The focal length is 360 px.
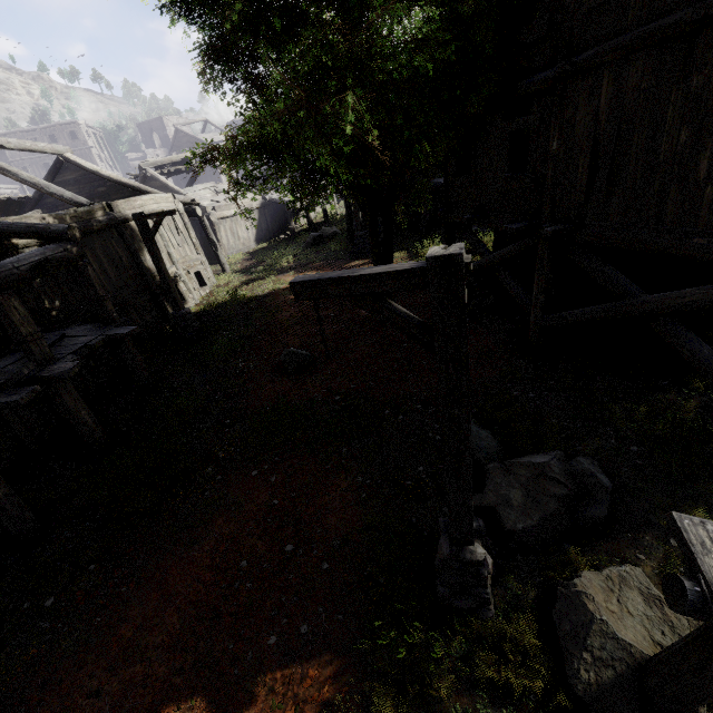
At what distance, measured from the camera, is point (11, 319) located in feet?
25.0

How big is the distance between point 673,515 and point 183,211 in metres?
20.5

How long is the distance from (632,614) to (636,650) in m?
0.48

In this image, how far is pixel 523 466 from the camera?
608 centimetres

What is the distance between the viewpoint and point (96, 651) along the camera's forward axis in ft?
17.4

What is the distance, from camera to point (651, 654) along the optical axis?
3.86 metres

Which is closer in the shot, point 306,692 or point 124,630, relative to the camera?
point 306,692

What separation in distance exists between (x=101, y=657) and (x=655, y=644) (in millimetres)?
7283

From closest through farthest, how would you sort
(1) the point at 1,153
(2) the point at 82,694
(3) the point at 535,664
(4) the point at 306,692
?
(3) the point at 535,664 < (4) the point at 306,692 < (2) the point at 82,694 < (1) the point at 1,153

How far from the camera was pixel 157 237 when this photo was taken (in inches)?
626

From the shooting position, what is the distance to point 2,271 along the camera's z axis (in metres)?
7.51

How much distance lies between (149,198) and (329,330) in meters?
10.6

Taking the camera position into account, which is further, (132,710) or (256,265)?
(256,265)

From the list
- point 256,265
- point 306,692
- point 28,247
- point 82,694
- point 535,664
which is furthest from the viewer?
point 256,265

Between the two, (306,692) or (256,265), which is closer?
(306,692)

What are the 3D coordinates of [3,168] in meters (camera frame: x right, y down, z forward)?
(-12.67, -6.75, 12.81)

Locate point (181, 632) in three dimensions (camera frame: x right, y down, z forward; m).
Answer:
(-2.62, 4.11, 5.32)

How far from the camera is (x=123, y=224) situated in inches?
555

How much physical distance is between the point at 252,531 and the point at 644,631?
5.78 metres

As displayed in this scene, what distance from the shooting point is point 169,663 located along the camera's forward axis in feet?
16.4

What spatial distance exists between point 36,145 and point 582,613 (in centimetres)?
2365

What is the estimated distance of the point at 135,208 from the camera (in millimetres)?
14797

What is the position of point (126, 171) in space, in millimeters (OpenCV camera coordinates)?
(-39525, -31869, 61250)
